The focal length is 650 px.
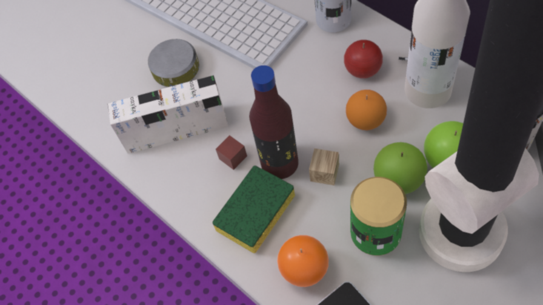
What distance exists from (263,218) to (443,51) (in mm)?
352

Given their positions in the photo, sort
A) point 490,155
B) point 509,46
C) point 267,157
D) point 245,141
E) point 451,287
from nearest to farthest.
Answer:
point 509,46 → point 490,155 → point 451,287 → point 267,157 → point 245,141

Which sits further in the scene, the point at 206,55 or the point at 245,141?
the point at 206,55

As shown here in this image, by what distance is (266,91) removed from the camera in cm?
83.0

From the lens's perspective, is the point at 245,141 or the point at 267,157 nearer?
the point at 267,157

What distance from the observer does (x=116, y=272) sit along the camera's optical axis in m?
1.871

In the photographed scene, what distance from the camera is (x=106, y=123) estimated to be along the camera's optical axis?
1097 mm

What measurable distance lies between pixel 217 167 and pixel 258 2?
0.337 m

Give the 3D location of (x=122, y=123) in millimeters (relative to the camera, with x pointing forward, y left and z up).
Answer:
(989, 228, 44)

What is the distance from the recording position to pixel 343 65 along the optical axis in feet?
3.626

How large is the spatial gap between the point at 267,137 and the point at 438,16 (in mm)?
284

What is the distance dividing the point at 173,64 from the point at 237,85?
0.115 m

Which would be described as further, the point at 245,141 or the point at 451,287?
the point at 245,141

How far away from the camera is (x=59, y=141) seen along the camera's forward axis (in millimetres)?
2125

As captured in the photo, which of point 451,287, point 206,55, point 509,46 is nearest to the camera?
point 509,46

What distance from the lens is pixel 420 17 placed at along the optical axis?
891mm

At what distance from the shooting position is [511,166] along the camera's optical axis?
70.0 centimetres

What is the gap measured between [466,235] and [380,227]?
11.8 centimetres

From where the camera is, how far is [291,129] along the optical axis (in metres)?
0.916

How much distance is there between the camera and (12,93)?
7.375ft

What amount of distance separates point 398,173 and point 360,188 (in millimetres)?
85

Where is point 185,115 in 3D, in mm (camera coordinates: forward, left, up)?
(1012, 134, 57)

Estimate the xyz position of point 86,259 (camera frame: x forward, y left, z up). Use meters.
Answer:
(1.901, 0.543, -0.315)
